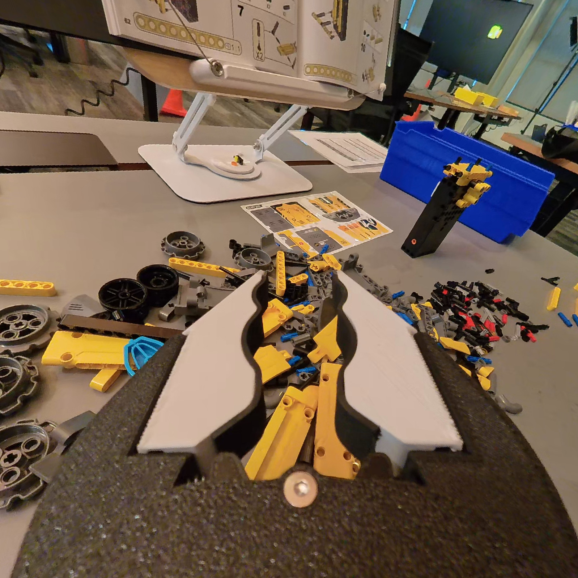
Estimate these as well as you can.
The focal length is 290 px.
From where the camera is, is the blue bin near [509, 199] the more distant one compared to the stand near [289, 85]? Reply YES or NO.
YES

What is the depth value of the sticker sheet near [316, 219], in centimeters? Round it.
It's 41 centimeters away.

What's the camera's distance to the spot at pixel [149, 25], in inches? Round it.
About 10 inches.

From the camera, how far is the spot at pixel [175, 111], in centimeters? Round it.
Looks like 267 centimeters.

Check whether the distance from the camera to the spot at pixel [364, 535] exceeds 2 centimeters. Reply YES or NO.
YES

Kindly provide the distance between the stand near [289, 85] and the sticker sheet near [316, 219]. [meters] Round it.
Roughly 0.16 meters in a straight line.

